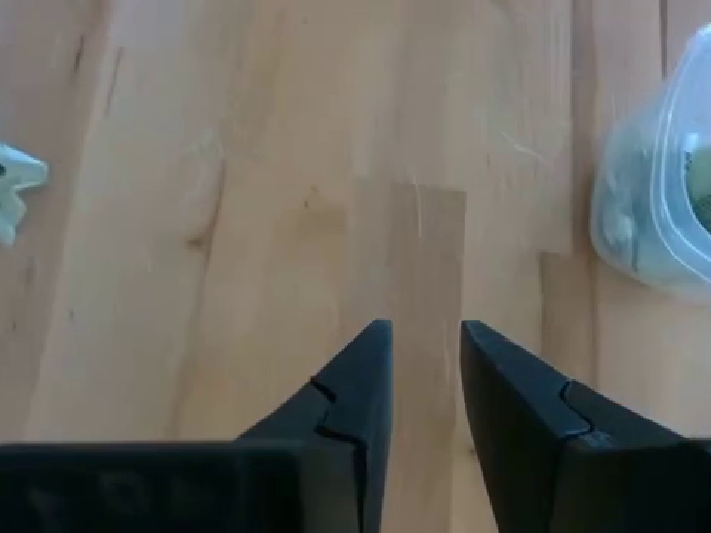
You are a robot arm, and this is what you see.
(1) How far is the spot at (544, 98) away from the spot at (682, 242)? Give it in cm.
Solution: 8.8
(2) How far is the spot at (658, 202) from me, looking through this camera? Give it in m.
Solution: 0.135
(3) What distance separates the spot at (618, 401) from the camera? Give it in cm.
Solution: 17.4
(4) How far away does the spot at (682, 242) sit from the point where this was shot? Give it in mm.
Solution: 131
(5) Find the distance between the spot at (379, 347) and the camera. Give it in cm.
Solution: 9.1
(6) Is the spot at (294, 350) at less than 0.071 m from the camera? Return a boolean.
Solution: false
